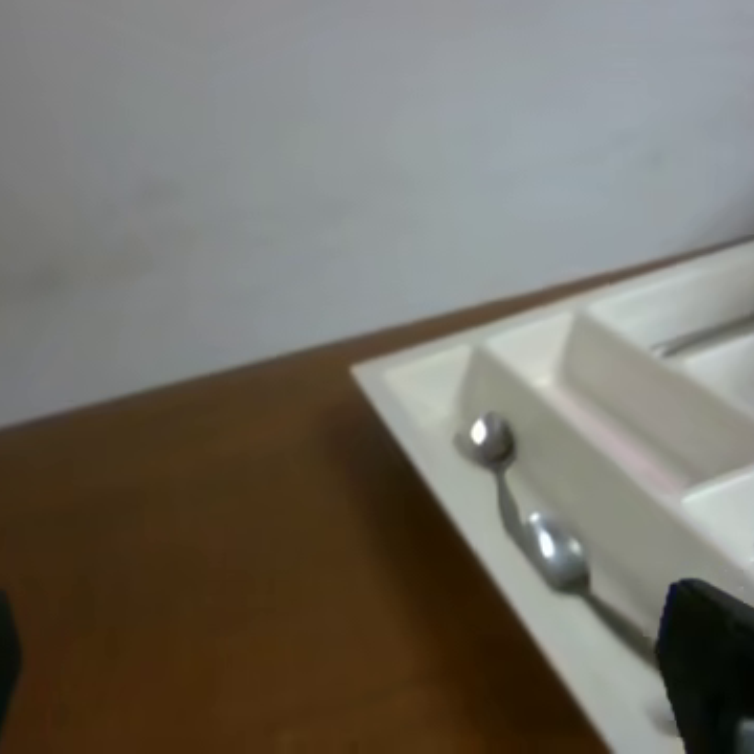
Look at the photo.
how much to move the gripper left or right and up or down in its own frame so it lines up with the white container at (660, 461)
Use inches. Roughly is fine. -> right: 8 inches; down: 6 inches
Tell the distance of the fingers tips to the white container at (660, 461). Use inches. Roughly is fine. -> 15 inches
